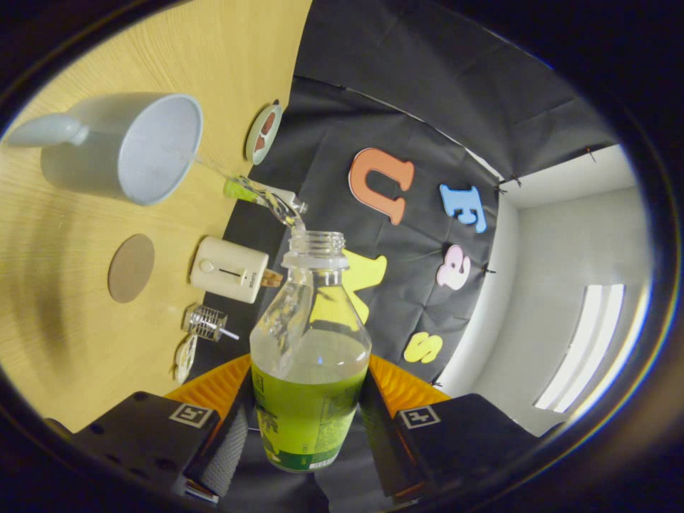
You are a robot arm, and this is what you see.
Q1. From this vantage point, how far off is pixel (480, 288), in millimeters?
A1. Around 1187 mm.

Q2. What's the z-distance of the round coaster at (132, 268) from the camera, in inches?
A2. Around 9.6 in.

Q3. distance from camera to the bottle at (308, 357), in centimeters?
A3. Around 9.0 cm.

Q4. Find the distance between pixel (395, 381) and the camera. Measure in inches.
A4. Around 3.9 in.

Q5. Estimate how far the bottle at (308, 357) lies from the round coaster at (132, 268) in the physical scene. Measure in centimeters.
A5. Around 34.7 cm.

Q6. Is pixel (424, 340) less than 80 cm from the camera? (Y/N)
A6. N.

